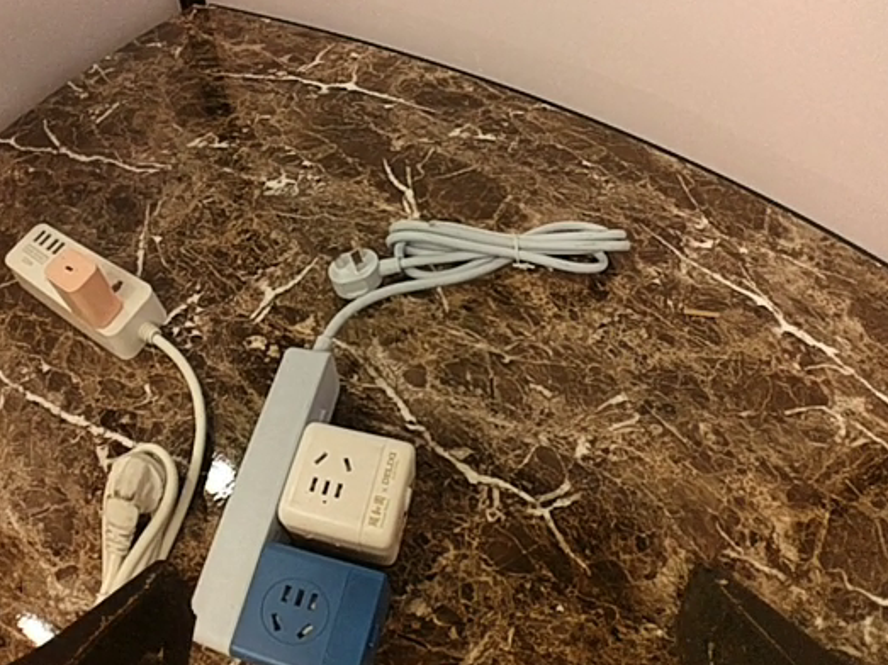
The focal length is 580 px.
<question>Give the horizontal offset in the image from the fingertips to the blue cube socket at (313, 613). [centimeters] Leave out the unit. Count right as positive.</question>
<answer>-5.4</answer>
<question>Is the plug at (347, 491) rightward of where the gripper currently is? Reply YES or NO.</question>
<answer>NO</answer>
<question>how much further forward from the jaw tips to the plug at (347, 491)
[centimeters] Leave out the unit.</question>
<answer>14.1</answer>
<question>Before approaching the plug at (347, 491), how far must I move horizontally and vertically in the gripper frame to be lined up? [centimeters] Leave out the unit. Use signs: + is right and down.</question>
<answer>[-4.3, 10.6]</answer>
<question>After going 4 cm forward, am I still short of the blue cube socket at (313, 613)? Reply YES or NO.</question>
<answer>YES</answer>
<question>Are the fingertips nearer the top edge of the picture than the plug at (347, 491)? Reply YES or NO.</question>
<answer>NO</answer>
